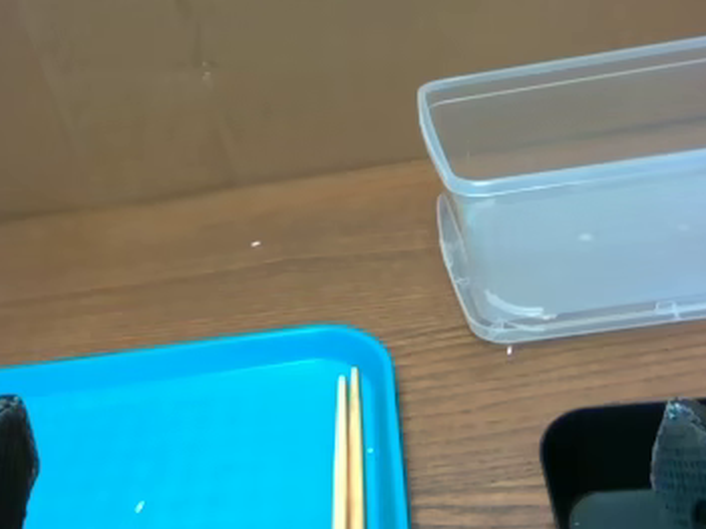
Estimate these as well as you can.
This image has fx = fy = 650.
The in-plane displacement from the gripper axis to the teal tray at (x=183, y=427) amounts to 8.8 centimetres to the left and 19.4 centimetres down.
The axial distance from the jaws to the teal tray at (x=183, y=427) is 19.9 centimetres.
